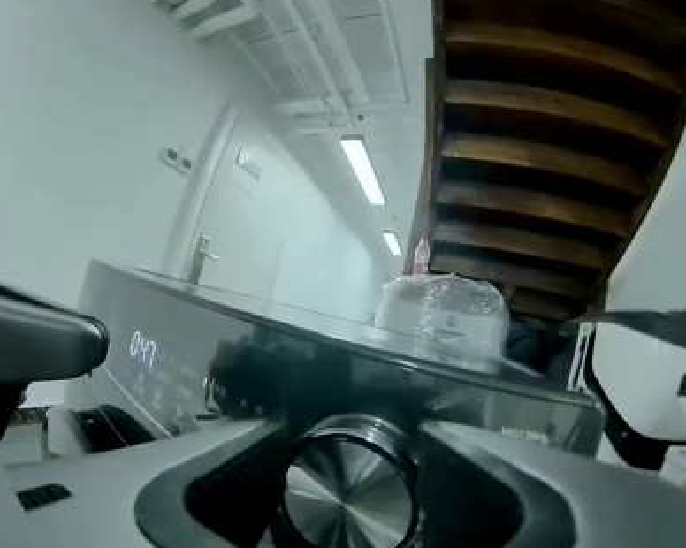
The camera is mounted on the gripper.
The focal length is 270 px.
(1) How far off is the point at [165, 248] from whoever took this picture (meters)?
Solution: about 1.403 meters
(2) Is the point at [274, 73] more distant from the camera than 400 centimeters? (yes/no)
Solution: no
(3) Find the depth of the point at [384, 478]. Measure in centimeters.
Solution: about 8.2 centimeters
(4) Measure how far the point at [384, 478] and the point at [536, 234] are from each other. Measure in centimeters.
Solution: about 186.9 centimeters
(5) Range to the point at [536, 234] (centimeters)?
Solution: about 146.5 centimeters
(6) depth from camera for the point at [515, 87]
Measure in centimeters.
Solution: about 98.8 centimeters
